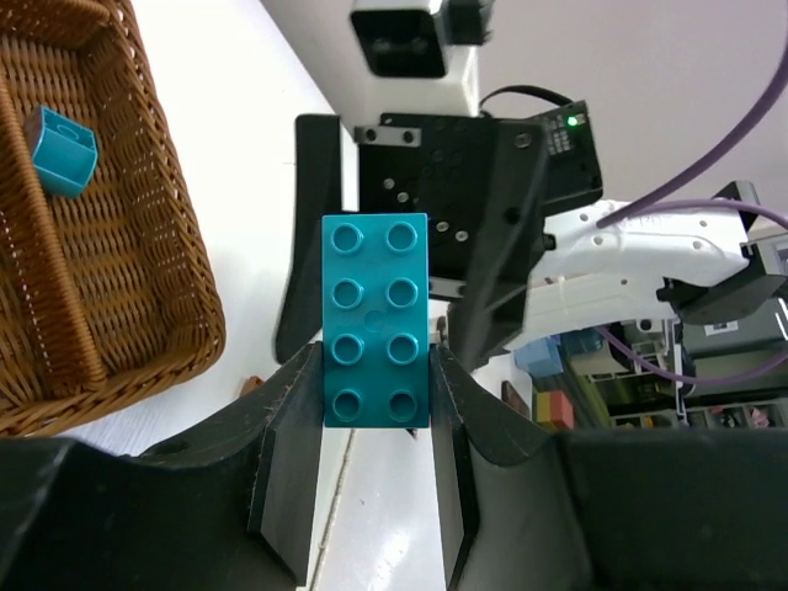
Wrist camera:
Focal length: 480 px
Could you tell me whether the cyan-blue two-by-four studded brick @ (376, 270) would fit into a gap 0.018 metres wide? Answer yes or no. -> No.
The cyan-blue two-by-four studded brick @ (376, 270) from the wicker tray @ (111, 308), distance? -> 0.290 metres.
How long is the cyan-blue two-by-four studded brick @ (376, 270), as best you can tell? -> 0.062 metres.
Which object, the cyan-blue two-by-four studded brick @ (376, 270) or the wicker tray, has more distance to the camera? -> The wicker tray.
